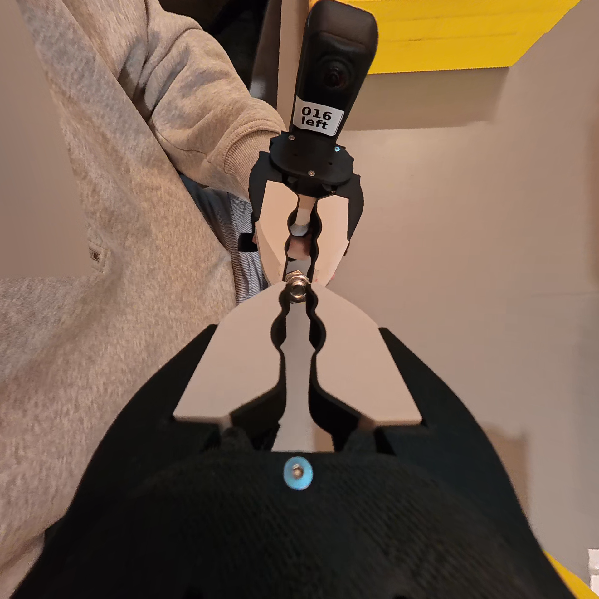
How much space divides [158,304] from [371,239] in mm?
293

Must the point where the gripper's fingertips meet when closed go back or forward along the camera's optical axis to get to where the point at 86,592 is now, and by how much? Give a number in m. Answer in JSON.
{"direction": "back", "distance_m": 0.109}

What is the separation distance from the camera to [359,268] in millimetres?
361

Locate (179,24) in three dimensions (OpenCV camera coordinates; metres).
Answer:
(-0.136, -0.311, 0.285)

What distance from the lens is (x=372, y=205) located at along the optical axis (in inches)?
14.27

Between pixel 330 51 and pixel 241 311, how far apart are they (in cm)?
16.6

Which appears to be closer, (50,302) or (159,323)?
(50,302)

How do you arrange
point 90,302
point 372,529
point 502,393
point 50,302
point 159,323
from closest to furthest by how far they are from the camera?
point 372,529 → point 50,302 → point 90,302 → point 159,323 → point 502,393

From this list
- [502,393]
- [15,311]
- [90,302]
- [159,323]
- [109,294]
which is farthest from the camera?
[502,393]

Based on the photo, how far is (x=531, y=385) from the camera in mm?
345

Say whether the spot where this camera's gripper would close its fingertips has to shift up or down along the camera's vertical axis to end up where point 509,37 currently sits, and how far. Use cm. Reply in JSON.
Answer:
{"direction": "up", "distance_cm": 31.6}

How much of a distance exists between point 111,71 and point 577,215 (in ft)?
1.928

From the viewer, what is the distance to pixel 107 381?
0.232 meters

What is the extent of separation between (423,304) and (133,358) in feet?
1.192

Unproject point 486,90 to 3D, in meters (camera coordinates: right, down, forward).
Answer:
(0.267, -0.298, 0.359)

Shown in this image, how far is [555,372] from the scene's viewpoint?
0.344 metres

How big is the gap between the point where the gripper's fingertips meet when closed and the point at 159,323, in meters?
0.224

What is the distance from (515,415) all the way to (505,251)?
8.89 inches

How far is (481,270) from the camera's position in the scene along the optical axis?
0.353m

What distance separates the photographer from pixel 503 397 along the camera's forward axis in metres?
0.346

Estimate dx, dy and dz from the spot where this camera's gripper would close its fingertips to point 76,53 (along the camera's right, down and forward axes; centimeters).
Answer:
(-19.3, -20.6, 7.2)

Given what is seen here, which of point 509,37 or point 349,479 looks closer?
point 349,479

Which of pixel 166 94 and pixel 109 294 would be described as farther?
pixel 166 94

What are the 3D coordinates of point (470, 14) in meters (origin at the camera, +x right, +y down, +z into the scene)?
(0.191, -0.319, 0.281)

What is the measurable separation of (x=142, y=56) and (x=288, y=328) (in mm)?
359

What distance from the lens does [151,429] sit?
0.061m

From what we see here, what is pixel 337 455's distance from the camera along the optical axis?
54 millimetres
